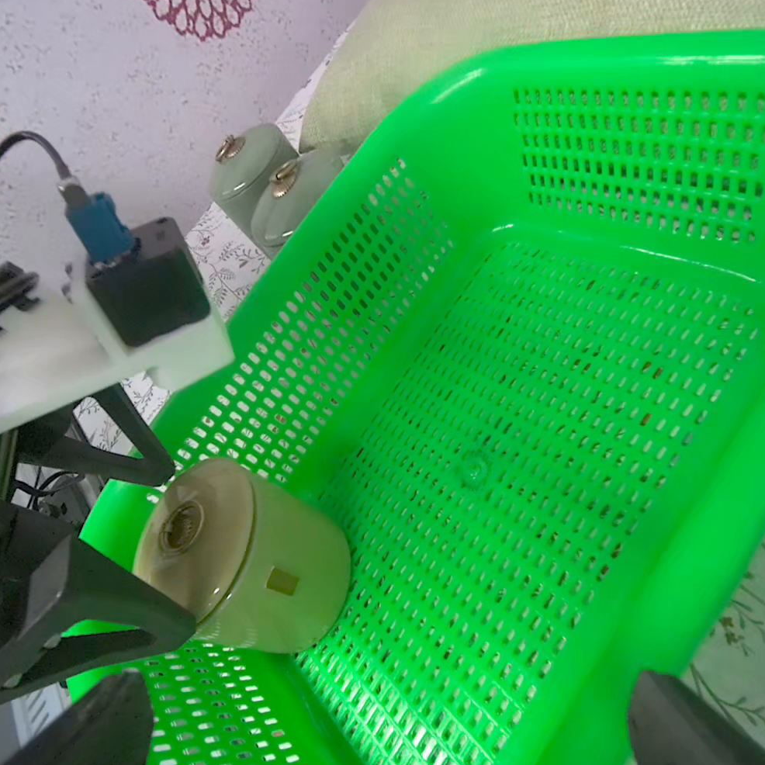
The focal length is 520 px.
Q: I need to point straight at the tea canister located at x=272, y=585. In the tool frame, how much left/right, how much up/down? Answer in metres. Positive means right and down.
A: [-0.056, 0.091]
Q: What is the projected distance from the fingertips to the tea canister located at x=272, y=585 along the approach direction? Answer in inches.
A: 4.8
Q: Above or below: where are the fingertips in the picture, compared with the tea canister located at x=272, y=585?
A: below
